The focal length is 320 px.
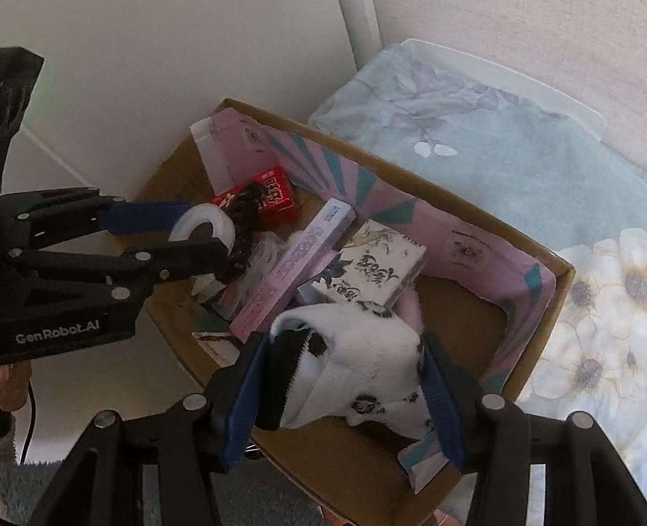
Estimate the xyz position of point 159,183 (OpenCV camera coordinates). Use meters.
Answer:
(-0.161, -0.076, 0.280)

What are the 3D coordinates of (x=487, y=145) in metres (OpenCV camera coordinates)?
(0.174, -0.125, 0.294)

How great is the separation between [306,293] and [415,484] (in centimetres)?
13.6

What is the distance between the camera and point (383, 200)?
210 millimetres

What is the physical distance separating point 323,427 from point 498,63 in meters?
0.414

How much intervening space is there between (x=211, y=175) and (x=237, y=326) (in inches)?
6.06

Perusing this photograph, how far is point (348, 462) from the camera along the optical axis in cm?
16.5

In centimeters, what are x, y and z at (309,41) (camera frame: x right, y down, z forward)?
(-2.1, -26.8, 32.4)

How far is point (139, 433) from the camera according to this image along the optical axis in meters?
0.067

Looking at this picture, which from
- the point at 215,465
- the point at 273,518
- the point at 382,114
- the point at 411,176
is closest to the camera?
the point at 215,465

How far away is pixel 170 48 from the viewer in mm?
222

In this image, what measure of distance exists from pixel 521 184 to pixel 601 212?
0.093m

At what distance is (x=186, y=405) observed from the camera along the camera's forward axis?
7.6 centimetres

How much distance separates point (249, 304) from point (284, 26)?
29.8 centimetres

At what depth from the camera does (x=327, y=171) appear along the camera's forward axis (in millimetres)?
241

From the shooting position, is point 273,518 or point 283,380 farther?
point 273,518

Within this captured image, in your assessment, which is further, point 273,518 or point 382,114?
point 273,518

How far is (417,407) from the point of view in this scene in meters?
0.176

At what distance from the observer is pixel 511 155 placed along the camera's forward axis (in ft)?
0.925

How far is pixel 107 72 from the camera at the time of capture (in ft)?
0.640

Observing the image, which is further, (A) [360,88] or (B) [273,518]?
(B) [273,518]

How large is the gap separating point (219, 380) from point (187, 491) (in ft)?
0.135

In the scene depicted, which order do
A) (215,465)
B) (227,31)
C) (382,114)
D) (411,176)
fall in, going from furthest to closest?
(382,114)
(227,31)
(411,176)
(215,465)
